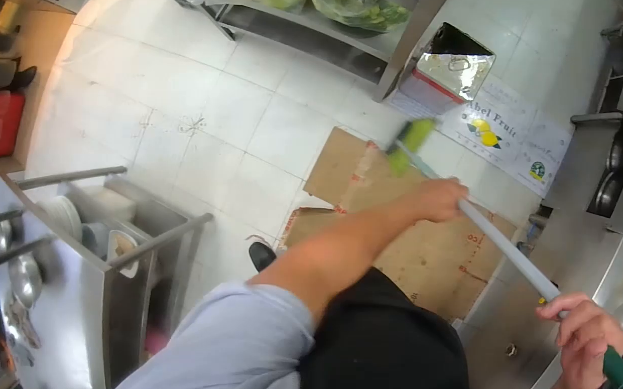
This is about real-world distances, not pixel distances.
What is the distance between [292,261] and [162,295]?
1125 mm

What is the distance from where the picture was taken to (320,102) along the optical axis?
1.409 metres

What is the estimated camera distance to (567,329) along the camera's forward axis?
211 millimetres

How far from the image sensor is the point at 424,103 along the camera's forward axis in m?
1.319

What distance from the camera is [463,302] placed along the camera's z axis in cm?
145.0

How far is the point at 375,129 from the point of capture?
4.457 ft

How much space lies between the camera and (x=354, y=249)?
40.6 cm

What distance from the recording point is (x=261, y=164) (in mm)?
1446

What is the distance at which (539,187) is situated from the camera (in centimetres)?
130.0

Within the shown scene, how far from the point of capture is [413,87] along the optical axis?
131.0 cm

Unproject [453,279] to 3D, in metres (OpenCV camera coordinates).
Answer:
(0.720, 0.432, 1.430)

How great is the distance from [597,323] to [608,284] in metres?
0.703

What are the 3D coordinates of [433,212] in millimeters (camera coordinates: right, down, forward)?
(216, 29, 520)

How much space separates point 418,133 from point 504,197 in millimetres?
549

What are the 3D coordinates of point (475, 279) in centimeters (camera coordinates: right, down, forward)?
(84.2, 43.2, 140.7)
